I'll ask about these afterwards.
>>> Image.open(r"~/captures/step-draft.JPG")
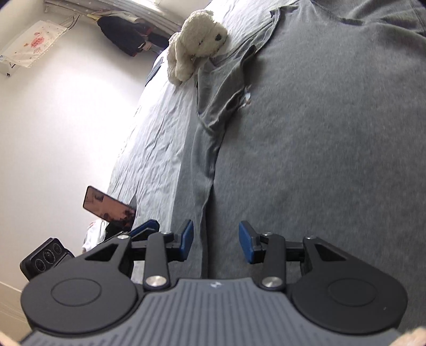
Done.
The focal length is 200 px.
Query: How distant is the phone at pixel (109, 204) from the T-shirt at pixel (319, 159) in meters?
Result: Around 0.513 m
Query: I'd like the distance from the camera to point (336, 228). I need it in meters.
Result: Around 0.116 m
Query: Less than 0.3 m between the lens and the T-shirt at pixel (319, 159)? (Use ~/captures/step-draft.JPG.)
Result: Yep
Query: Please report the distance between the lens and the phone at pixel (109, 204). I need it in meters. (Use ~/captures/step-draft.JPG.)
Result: Around 0.485 m
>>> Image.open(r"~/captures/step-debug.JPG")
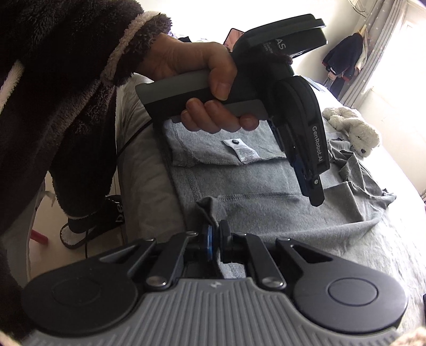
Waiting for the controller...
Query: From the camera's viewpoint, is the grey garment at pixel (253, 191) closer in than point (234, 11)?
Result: Yep
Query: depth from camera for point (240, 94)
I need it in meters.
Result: Around 0.163 m
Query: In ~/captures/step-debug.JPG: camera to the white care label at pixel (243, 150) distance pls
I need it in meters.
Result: Around 0.245 m
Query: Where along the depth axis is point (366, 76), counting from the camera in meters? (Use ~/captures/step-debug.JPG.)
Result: Around 1.715 m
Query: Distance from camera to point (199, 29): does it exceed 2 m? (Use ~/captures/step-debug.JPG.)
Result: Nope
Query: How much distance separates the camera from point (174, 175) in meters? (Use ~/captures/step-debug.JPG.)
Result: Around 0.184 m
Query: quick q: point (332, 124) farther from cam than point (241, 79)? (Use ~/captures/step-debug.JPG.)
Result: Yep
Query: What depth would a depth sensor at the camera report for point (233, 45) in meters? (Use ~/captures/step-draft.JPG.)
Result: Around 0.372 m
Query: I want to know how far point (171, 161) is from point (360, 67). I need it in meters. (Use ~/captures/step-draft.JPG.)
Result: Around 0.357 m
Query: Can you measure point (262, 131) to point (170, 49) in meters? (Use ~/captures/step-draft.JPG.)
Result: Around 0.540 m
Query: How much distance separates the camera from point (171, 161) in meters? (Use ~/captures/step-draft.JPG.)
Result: Around 0.395 m
